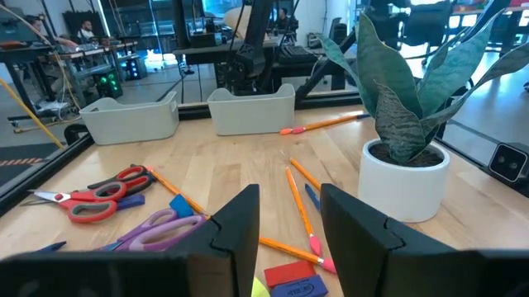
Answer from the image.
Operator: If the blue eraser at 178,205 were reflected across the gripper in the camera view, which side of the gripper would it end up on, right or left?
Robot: right
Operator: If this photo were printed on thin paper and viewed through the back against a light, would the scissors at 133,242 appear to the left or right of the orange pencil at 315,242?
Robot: right
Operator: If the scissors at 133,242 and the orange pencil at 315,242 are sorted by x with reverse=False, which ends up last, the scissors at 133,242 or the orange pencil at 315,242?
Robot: the orange pencil
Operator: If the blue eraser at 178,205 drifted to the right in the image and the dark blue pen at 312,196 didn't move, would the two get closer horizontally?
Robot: yes
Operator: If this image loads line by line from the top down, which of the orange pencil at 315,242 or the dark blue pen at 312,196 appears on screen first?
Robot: the dark blue pen
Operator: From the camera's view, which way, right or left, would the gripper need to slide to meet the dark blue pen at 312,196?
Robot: right
